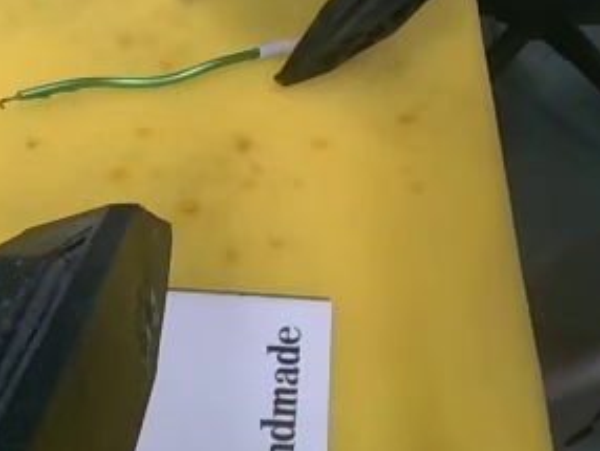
[request] Looking at this photo, what's the depth of the spot at pixel (x=439, y=133)? [centimeters] No need to be exact. Tell me briefly.
[reply] Looks like 26 centimetres.
[request] Along the viewing direction, how far away is the spot at pixel (x=475, y=147)? [centimeters] No need to be exact. Answer in a sentence.
[reply] Its depth is about 26 centimetres.
[request] Which is the far one, the spot at pixel (x=399, y=93) or the spot at pixel (x=363, y=401)? Answer in a sentence.
[reply] The spot at pixel (x=399, y=93) is farther.
[request] Straight-line distance, the spot at pixel (x=399, y=93) to the spot at pixel (x=351, y=273)? [centimeters] No need to be exact. Tell me briefly.
[reply] About 7 centimetres, straight-line.
[request] From the camera, how far is the spot at pixel (x=376, y=351)? [centimeters] No need to be exact. Answer in a sentence.
[reply] It's 21 centimetres away.
[request] If you stretched a string from the spot at pixel (x=376, y=351) straight to the spot at pixel (x=301, y=313), how long would it be? [centimeters] No need to be exact. Tell me briefly.
[reply] About 2 centimetres, straight-line.
[request] does the camera sit more than 10 centimetres from the spot at pixel (x=351, y=273)
Return a boolean.
[reply] True
